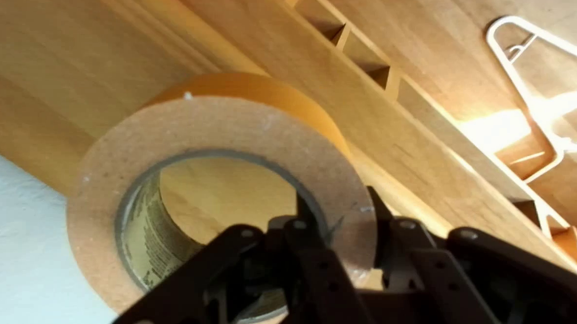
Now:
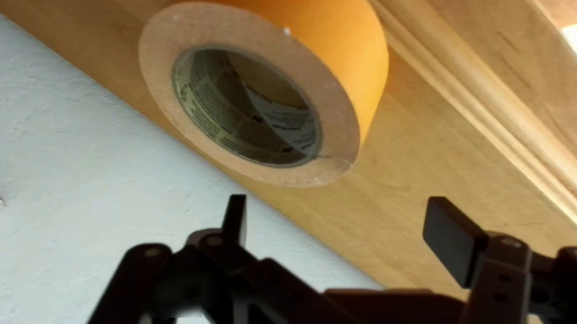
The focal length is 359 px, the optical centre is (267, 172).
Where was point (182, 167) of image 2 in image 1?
hidden
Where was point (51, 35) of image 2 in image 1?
[5, 146]
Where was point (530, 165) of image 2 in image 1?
hidden
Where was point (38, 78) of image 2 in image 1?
out of view
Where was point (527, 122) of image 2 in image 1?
[426, 215]
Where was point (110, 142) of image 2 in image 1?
[58, 244]
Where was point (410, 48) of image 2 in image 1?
hidden
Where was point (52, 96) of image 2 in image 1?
out of view
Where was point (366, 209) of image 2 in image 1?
hidden
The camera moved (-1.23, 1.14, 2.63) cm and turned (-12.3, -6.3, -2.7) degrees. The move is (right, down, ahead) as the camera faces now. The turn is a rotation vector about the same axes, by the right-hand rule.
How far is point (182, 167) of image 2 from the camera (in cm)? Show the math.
In image 1: hidden, so can't triangulate
Depth by eye ~ 36.1 cm
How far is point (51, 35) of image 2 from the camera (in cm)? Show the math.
In image 1: (5, 146)
Lens distortion: small
Corrected for the turn = (5, 146) rotated by (12.3, 6.3, 2.7) degrees = (55, 59)
Disparity in y = 59 - 35 = 24 px
Pixels from centre = 59 - 172 = -113 px
Depth = (focal length * move down - pixels from centre * move ahead) / disparity = (359 * 1.14 - (-113) * 2.63) / 24 = (409.26 - (-297.19)) / 24 = 706.45 / 24 = 29.4 cm
